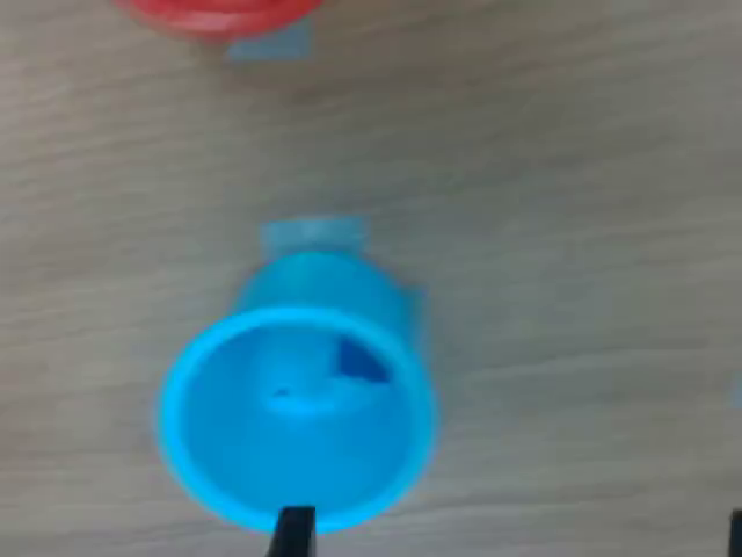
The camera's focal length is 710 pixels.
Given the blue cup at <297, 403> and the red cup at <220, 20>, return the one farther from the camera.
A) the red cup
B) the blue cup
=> B) the blue cup
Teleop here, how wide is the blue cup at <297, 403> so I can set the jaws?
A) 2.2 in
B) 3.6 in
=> B) 3.6 in
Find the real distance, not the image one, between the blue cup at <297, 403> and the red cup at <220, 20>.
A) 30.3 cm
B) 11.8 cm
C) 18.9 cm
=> C) 18.9 cm
